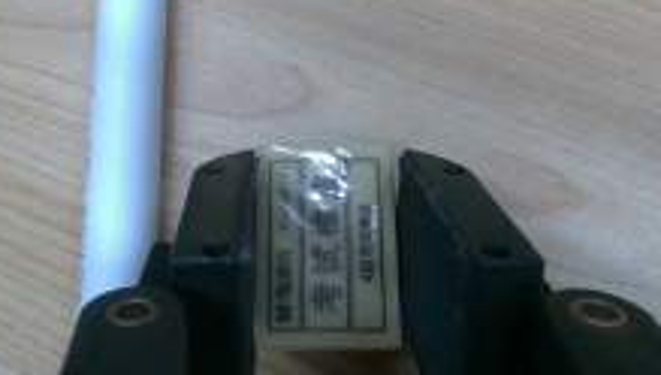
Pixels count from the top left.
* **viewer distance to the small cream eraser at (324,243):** 9.2 centimetres.
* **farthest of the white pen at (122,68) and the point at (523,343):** The white pen at (122,68).
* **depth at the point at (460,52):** 12.7 centimetres.
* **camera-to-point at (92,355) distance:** 6.2 centimetres.
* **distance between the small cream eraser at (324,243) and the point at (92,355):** 3.8 centimetres.
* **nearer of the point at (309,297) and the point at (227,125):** The point at (309,297).
